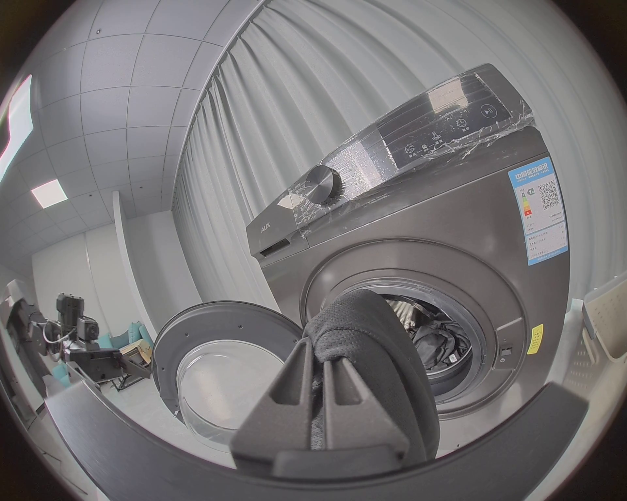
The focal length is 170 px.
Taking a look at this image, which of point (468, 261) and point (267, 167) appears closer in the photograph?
point (468, 261)

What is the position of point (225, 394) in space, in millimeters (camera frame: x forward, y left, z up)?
(287, 204, -335)

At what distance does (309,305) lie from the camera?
0.388 metres

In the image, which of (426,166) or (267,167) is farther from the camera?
(267,167)

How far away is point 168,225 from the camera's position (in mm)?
3332

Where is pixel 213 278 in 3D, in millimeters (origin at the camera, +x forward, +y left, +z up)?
(2303, 1525, -438)

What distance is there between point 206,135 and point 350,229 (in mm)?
2174

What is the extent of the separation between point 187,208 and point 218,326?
3.018 m

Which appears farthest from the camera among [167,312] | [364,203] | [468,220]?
[167,312]

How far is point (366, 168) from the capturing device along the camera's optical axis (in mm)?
207

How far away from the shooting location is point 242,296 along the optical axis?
5.786ft

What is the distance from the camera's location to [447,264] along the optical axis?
0.605ft

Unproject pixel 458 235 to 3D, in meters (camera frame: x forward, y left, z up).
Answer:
(0.164, -0.171, 0.017)

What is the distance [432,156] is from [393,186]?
0.058 m

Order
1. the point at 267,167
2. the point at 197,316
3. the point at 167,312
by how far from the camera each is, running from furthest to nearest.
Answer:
the point at 167,312, the point at 267,167, the point at 197,316

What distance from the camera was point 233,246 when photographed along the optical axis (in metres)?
1.580

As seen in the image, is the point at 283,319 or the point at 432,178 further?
the point at 283,319

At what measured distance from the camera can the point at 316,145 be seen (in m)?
0.858

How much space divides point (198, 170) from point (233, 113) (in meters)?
1.072

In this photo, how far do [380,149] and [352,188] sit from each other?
0.209 feet

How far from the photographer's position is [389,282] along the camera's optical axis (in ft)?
0.801

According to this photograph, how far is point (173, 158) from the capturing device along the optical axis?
215.3cm

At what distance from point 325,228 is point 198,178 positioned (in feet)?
7.684
